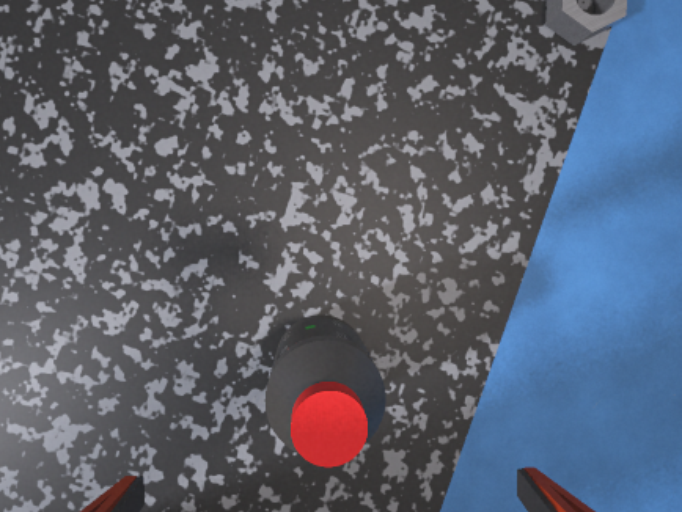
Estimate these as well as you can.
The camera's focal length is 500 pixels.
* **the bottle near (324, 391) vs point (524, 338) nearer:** the bottle near (324, 391)
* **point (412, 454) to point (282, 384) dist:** 14cm
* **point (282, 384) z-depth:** 22cm
